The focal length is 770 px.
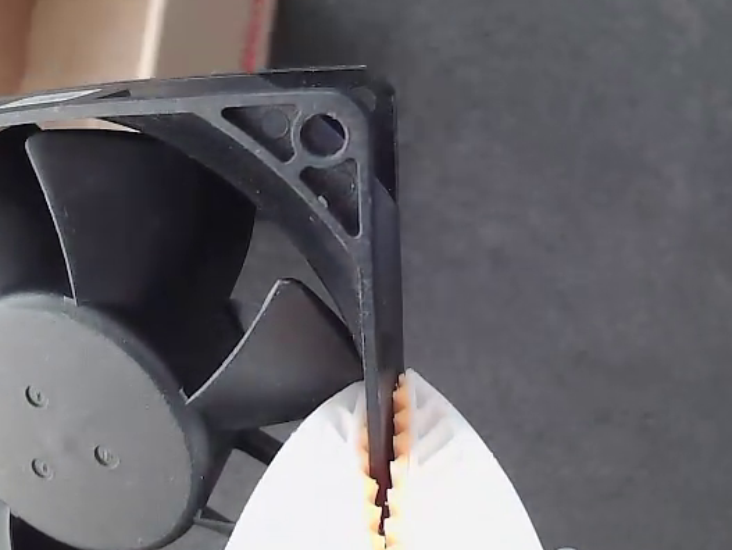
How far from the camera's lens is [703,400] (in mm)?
279

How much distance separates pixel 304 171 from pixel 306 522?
53 mm

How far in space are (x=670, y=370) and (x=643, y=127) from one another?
0.098 m

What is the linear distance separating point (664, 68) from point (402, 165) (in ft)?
0.392

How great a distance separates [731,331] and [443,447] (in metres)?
0.200

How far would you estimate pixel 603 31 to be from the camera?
0.288 metres

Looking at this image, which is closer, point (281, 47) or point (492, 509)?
point (492, 509)

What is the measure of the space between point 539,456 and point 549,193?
0.108 meters

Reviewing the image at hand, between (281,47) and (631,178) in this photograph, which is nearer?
(631,178)

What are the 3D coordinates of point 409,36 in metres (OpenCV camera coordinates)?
(0.018, -0.103, 0.317)

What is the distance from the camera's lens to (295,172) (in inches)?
4.51

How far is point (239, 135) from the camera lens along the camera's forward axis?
0.115 metres

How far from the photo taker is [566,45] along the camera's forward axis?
294 millimetres

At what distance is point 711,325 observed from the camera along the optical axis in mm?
278

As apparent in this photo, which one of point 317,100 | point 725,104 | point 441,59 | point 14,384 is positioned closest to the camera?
point 317,100

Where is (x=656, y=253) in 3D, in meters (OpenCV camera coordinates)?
(0.115, -0.008, 0.286)

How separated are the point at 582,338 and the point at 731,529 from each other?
0.362 feet

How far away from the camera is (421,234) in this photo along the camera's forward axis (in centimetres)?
31.8

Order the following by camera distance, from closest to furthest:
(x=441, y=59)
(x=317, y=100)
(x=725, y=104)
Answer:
(x=317, y=100), (x=725, y=104), (x=441, y=59)

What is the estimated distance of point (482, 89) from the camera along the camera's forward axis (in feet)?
1.008

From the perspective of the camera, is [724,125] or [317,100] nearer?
[317,100]

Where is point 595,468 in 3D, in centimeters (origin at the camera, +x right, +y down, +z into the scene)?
(9.4, 8.0, 29.5)

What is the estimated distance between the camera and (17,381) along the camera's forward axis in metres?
0.132
